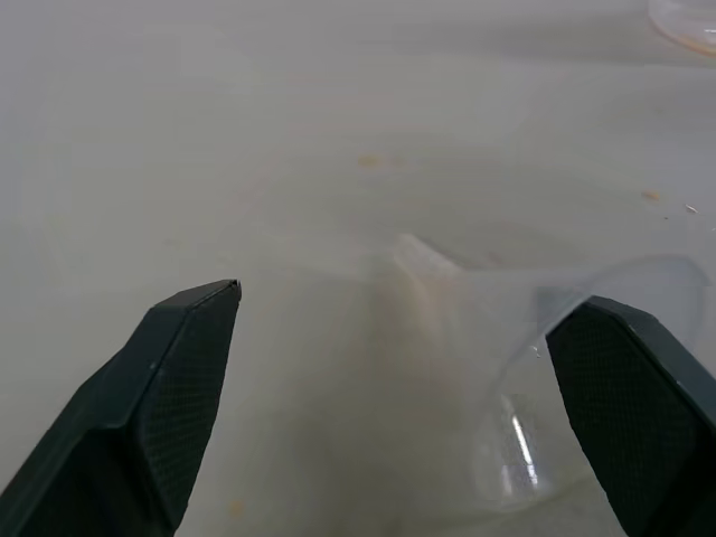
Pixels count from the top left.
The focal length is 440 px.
Operator: Is the point at (366,257) less than 30 cm away from where the picture was taken?
Robot: yes
Operator: Is the point at (622,435) less than 3 cm away from where the picture was taken?
Robot: no
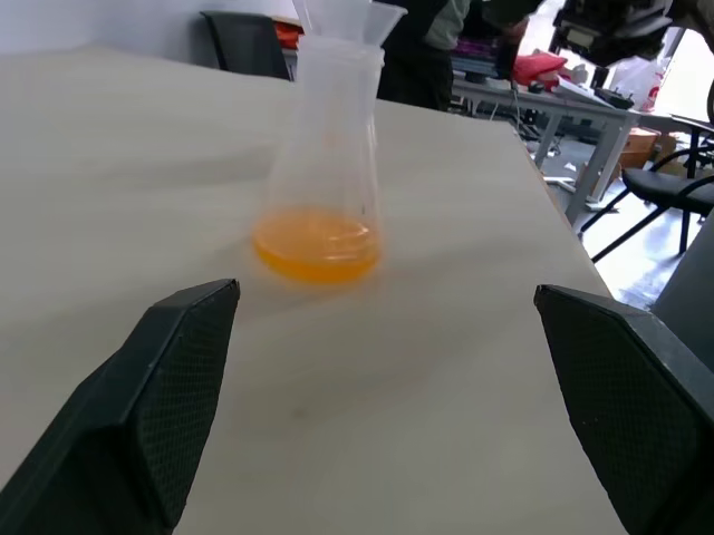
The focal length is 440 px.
Operator: Is the point at (175,480) less than 4 cm away from where the picture was taken?
Robot: no
Operator: Is the point at (573,315) less than 5 cm away from where the picture was taken?
Robot: no
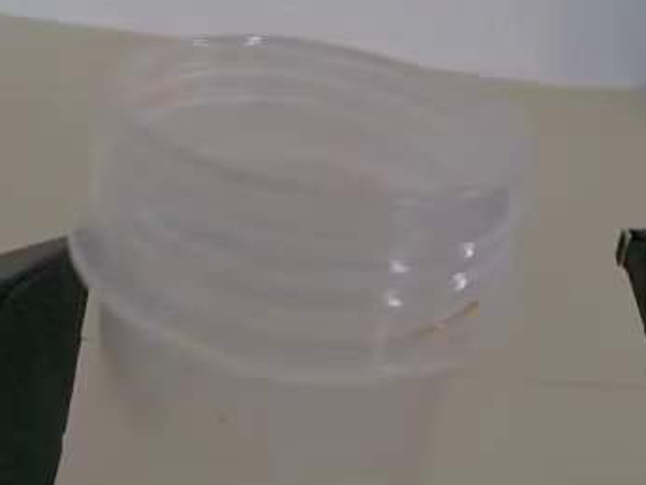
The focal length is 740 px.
Operator: Is the point at (53,264) less than 11 cm away from where the picture was taken?
Robot: yes
Operator: Is the point at (15,316) less than 10 cm away from where the picture was taken?
Robot: yes
